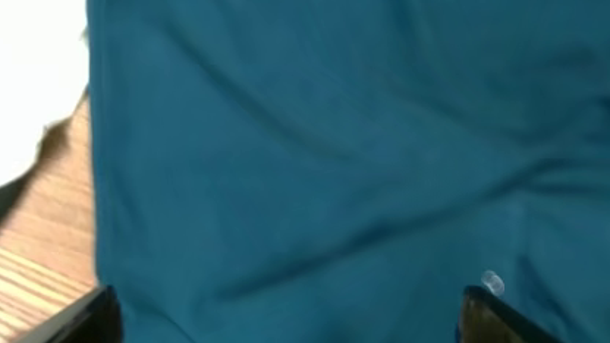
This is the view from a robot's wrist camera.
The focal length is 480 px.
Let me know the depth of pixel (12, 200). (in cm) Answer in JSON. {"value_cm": 29.0}
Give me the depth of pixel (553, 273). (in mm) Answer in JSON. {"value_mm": 336}
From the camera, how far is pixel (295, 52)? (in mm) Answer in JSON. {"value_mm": 311}
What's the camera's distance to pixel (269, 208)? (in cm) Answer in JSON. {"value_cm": 30.9}
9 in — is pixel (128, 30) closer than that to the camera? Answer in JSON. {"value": false}
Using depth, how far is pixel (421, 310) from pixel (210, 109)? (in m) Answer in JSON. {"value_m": 0.192}
